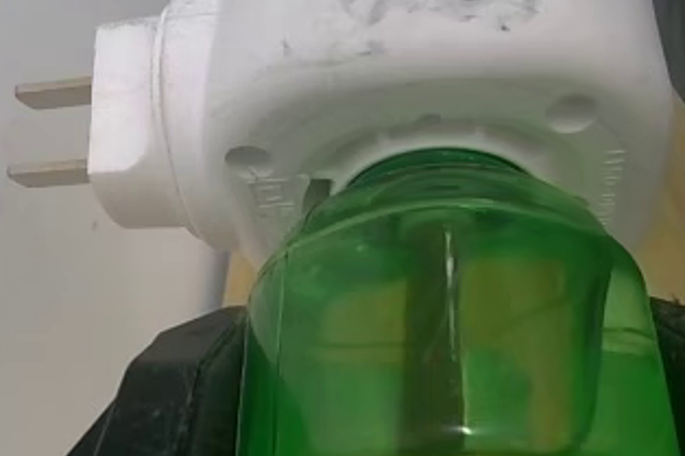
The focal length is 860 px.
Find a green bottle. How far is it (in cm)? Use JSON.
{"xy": [454, 411], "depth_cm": 6.7}
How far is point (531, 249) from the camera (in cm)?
7.5
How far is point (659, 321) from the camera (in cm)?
8.3
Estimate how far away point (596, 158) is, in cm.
9.2
